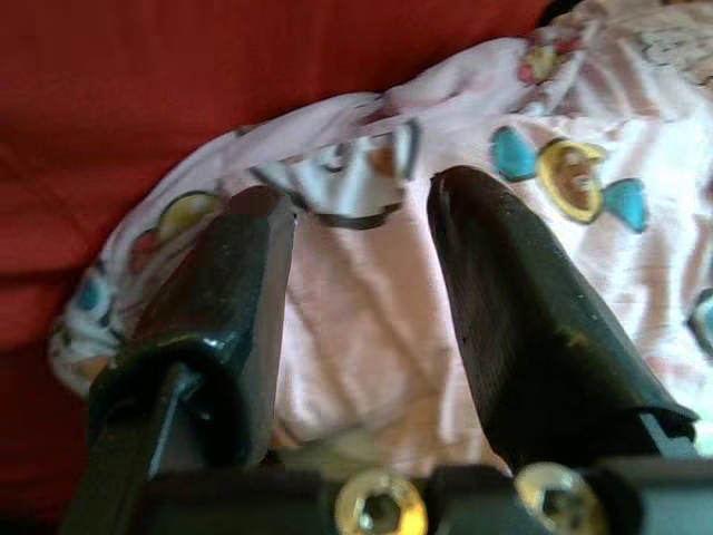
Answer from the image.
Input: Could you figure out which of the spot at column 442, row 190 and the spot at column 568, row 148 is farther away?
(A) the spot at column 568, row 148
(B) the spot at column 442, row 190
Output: (A) the spot at column 568, row 148
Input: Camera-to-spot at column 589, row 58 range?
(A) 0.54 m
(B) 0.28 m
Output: (A) 0.54 m
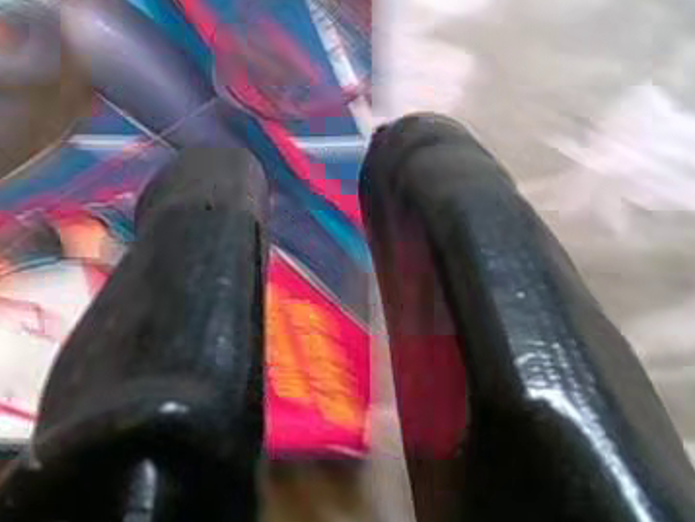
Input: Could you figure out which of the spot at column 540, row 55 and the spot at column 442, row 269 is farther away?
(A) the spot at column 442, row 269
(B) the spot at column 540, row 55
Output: (B) the spot at column 540, row 55
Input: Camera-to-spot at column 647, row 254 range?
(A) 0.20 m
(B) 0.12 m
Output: (A) 0.20 m
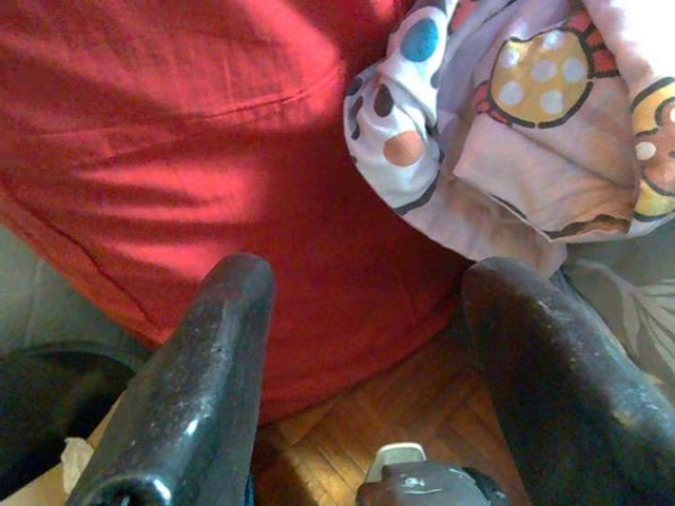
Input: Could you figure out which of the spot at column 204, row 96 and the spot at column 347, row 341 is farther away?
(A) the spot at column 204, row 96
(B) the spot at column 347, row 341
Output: (B) the spot at column 347, row 341
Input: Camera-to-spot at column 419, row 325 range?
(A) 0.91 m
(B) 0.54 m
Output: (B) 0.54 m
